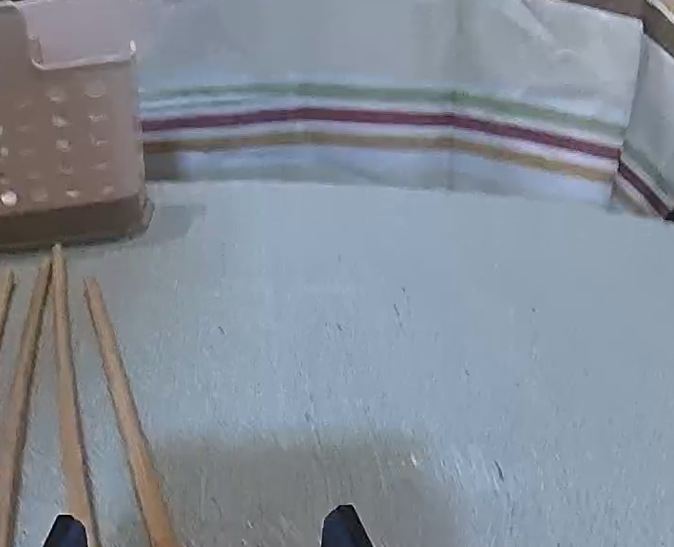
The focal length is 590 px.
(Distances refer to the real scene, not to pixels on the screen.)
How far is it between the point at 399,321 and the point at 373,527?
11.4cm

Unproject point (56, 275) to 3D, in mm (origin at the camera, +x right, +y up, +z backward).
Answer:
(-139, 2, -269)

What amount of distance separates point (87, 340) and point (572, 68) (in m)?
0.436

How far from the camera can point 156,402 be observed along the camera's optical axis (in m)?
0.194

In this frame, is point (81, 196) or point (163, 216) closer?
point (81, 196)

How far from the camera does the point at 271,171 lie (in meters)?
0.504

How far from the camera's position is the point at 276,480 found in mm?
167

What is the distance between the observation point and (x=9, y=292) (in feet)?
0.849

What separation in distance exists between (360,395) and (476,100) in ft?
1.163

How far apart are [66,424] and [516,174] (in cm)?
42.6

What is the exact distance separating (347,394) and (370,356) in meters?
0.027

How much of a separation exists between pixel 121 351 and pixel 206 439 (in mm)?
63

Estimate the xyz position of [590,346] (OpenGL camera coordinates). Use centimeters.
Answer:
(12.0, -2.8, -25.3)

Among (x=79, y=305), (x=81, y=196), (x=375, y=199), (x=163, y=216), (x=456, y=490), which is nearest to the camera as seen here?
(x=456, y=490)

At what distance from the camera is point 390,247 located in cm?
32.4

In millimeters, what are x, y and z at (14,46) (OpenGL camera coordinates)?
(-157, 128, -255)

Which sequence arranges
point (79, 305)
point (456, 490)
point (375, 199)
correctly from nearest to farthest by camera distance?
point (456, 490)
point (79, 305)
point (375, 199)

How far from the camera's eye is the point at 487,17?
44.9 centimetres

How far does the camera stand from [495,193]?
50.5 centimetres

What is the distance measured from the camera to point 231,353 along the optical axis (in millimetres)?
223

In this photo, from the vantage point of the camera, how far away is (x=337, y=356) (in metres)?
0.228

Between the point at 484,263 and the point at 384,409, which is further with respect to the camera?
the point at 484,263

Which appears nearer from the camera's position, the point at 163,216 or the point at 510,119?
the point at 163,216
